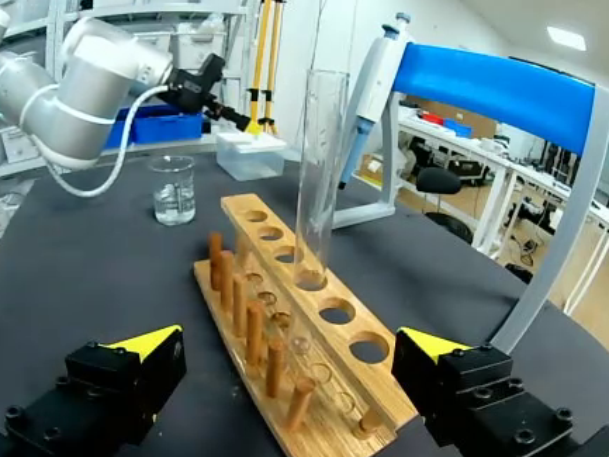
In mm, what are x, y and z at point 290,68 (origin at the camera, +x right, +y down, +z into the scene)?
(-109, -1371, 2278)

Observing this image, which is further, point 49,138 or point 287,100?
point 287,100

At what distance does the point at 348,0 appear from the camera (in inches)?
86.75

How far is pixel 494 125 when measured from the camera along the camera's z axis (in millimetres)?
2956

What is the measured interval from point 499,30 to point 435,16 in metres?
2.072

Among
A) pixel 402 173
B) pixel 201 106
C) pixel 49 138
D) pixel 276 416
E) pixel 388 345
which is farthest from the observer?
pixel 402 173

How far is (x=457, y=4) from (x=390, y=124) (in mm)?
4395

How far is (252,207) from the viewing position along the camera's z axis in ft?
0.862

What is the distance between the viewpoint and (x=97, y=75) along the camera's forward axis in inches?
10.25

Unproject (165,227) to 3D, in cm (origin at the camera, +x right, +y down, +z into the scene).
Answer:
(-19.0, -0.2, 37.4)

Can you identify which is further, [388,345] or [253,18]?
[253,18]

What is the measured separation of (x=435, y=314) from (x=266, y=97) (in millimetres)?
1910

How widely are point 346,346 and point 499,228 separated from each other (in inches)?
110.03

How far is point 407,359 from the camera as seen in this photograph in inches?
3.62

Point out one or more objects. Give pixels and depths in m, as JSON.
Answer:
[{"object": "test tube", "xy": [321, 168], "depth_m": 0.154}, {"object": "rack", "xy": [328, 439], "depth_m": 0.155}]

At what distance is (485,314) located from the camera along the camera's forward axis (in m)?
0.289

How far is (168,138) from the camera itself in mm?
1537

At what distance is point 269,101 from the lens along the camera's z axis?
1907 millimetres
